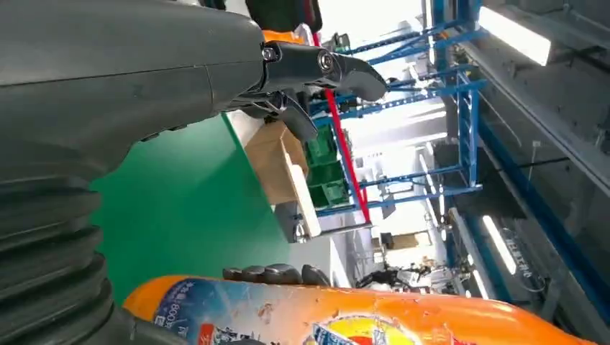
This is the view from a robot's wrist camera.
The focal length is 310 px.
The depth at point [285, 24] is 1.49 metres.
